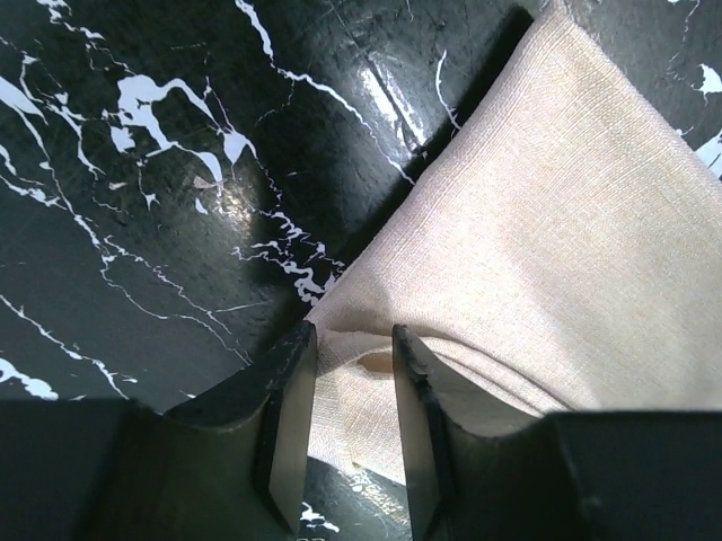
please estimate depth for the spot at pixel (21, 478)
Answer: 3.0 cm
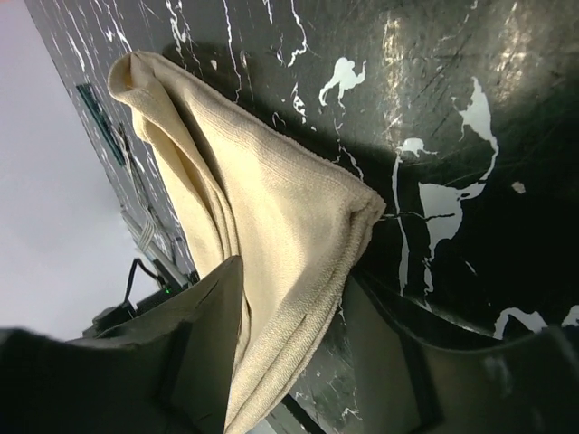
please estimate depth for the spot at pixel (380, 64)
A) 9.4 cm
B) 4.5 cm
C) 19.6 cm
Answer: A)
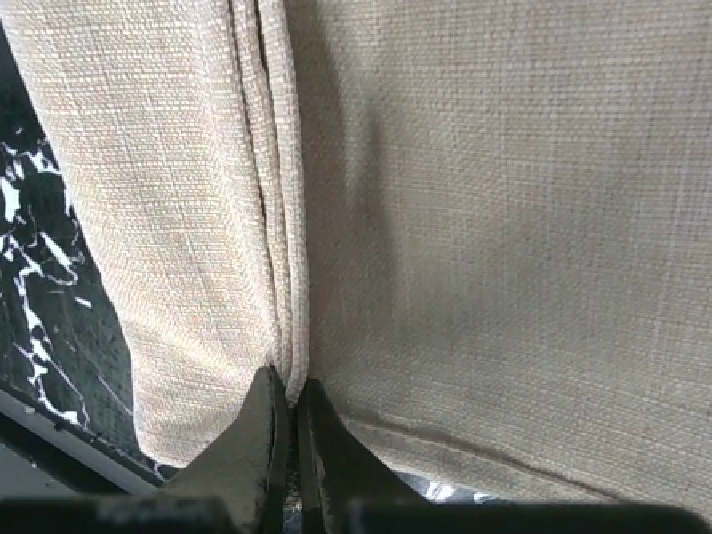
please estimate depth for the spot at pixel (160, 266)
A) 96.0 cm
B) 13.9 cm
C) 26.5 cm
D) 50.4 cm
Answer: B)
